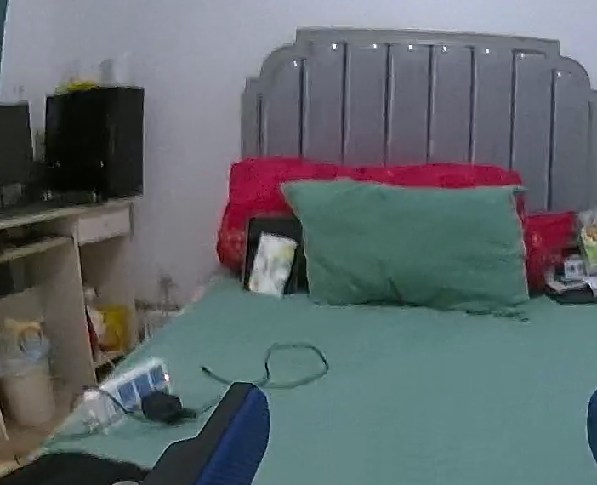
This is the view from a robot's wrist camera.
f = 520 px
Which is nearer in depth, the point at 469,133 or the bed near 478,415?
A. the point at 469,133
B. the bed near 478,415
B
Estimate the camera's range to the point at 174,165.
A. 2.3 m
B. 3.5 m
A
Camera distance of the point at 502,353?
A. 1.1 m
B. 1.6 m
A
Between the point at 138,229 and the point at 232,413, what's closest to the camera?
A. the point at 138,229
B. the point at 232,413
B
